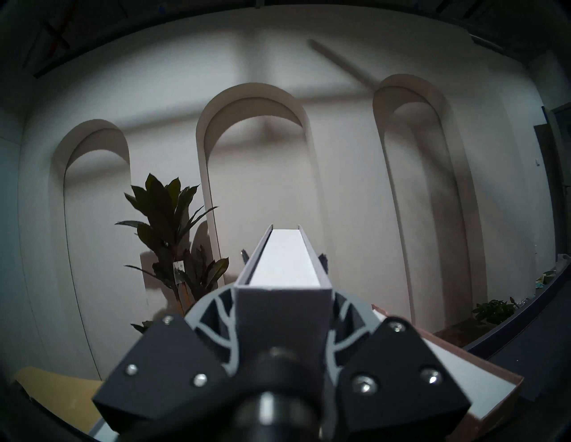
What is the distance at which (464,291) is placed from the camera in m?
1.69

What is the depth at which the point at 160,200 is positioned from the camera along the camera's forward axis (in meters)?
1.09

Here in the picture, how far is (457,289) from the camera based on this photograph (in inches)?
66.52

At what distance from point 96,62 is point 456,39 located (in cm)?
344.0

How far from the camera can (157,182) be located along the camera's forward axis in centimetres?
107.2

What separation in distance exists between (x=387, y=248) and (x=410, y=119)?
1176 mm

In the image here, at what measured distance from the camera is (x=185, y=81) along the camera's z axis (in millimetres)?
1442

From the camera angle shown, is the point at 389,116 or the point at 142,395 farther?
the point at 389,116

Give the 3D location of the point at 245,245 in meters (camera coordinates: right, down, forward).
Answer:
(-0.276, 0.176, 1.603)

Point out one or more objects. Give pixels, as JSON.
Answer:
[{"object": "grey-brown book", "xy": [284, 256]}]

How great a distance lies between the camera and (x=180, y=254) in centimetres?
135.7

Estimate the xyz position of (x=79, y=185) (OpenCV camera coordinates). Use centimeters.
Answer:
(-167.1, -30.2, 152.3)

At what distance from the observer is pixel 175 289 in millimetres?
1234

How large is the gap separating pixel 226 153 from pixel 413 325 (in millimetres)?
2044

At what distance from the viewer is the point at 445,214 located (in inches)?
67.41

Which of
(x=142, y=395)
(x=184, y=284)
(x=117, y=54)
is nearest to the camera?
(x=142, y=395)

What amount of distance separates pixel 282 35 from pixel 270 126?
74.5 centimetres

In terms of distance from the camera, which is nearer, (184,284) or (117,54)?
(184,284)
